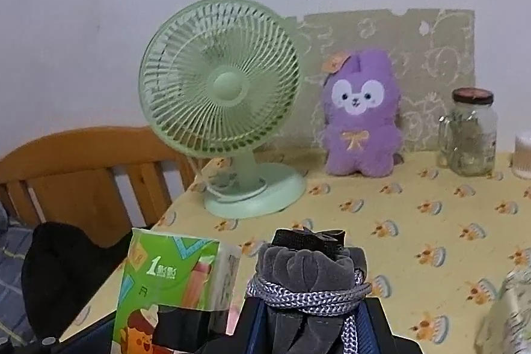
Taking horizontal pixel position as a number rising toward the right, does the purple plush bunny score higher than the green desk fan? Answer: Yes.
To focus on the grey drawstring pouch instead of the green desk fan, should a photographer set the lens farther or nearer? Answer: Nearer.
If the green desk fan is struck on the side facing toward the grey drawstring pouch, which way does it get knocked from the camera's view, left or right? Answer: Left.
To tow the purple plush bunny toward the nearer side edge of the picture, do you pull it right? Answer: Yes.
Plotting raw top-origin pixel (x, y) centers on a standard y-up chart, which point sits nearer the chart's top, the green desk fan or the grey drawstring pouch? Answer: The grey drawstring pouch.
Would the right arm have the shorter reach to the cotton swab tub at column 529, row 155, if arms stood at the photo's left and right edges? Answer: Yes.
